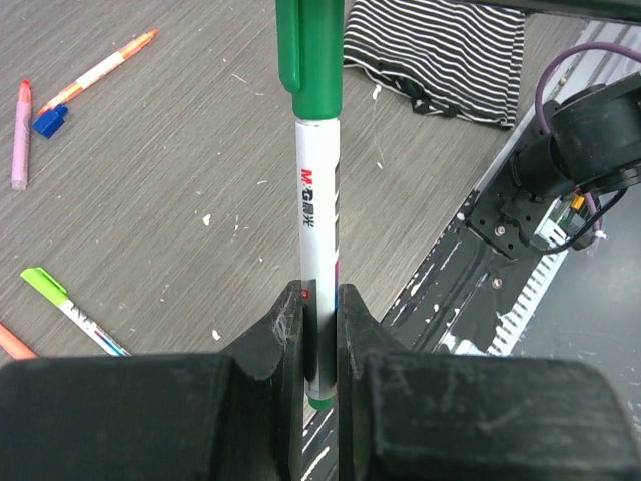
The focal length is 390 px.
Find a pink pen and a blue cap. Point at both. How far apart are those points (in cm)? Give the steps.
Pink pen: pixel (23, 110), depth: about 34.9 cm
Blue cap: pixel (52, 119), depth: about 35.0 cm
Gap in the image plane: about 2.7 cm
Depth gap = 35.0 - 34.9 = 0.1 cm
Straight-line distance = sqrt(gap in the image plane^2 + depth gap^2) = sqrt(2.7^2 + 0.1^2) = 2.7 cm
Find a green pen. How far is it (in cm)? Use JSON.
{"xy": [36, 276], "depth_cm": 32.5}
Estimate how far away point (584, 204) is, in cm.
45.9
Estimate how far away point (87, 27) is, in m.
0.38
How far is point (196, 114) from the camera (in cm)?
38.7
